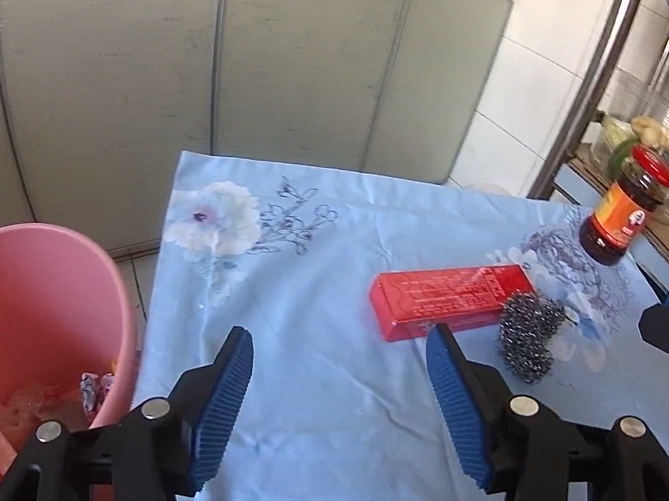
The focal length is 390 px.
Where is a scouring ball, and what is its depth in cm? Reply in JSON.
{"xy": [530, 333], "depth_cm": 23.2}
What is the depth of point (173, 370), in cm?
19.7
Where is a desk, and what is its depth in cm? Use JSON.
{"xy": [320, 488], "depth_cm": 17.3}
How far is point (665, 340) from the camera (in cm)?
12.3
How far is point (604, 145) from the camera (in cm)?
47.9
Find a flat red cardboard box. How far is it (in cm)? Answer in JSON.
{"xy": [452, 303], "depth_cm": 26.0}
